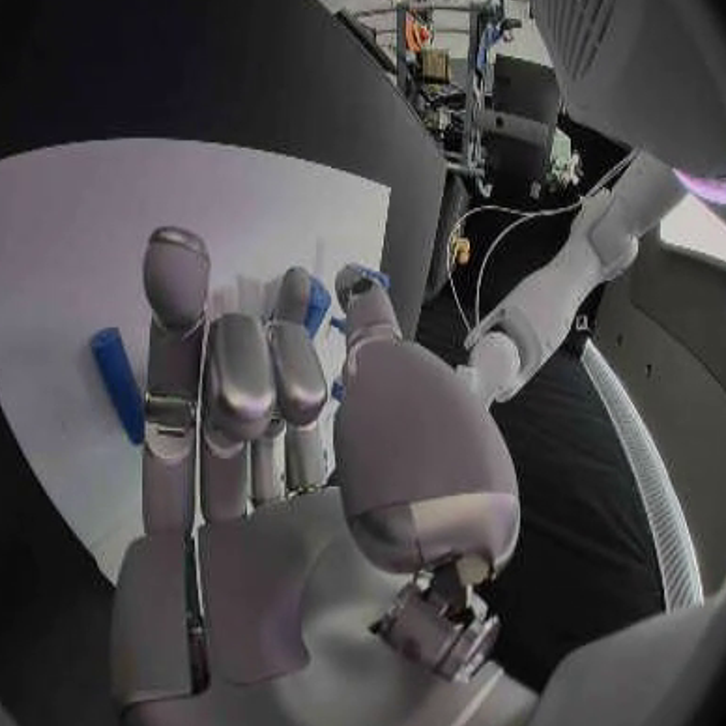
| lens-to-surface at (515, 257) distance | 253 cm |
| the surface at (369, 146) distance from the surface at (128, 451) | 31 cm |
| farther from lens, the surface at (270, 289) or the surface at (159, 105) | the surface at (270, 289) |
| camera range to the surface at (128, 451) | 10 cm |
